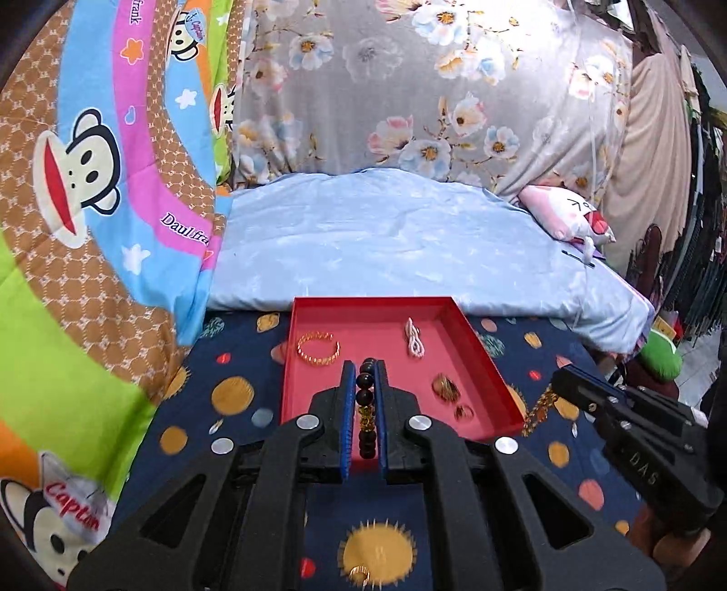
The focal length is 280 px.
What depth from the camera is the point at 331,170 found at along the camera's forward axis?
3.524 ft

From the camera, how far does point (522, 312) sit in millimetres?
463

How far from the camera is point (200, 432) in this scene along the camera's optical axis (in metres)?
0.244

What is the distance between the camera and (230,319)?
0.411 meters

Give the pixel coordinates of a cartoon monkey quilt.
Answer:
[91,204]

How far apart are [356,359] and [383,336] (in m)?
0.062

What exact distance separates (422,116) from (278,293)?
36.26 inches

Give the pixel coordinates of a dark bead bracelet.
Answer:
(365,409)

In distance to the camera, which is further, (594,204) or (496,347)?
(594,204)

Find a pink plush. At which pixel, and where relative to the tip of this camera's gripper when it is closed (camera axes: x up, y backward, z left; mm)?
(567,216), offset (342, -706, -787)

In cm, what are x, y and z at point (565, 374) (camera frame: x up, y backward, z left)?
(-5.0, -13.9, -12.8)

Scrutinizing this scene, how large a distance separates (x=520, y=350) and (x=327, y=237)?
44.3 centimetres

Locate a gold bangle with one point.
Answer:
[317, 348]

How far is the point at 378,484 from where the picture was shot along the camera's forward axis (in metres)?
0.224

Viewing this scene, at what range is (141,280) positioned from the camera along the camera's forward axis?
33.2cm

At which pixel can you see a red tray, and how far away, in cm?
[314, 313], 40.4 cm

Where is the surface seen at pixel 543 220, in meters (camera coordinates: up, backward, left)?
(0.304, -0.929, -0.723)

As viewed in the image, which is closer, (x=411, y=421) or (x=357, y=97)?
(x=411, y=421)

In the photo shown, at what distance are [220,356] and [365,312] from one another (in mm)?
222

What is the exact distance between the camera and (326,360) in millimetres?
355

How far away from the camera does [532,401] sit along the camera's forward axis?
0.312m

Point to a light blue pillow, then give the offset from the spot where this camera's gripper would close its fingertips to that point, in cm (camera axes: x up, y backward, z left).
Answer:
[386,245], offset (14.3, -46.5, -5.0)
